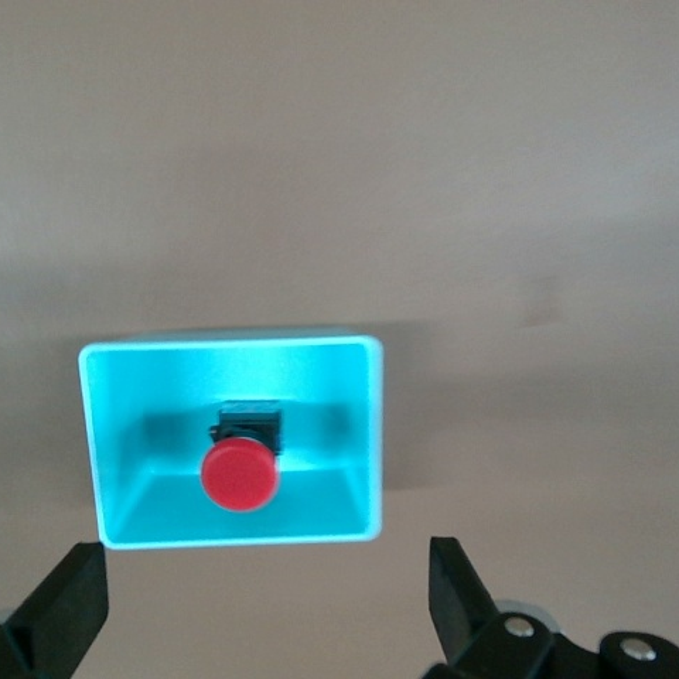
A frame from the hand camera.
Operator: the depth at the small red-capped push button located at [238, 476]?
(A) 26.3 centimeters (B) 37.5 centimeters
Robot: A
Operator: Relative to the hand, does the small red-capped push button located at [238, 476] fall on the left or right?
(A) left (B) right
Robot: A
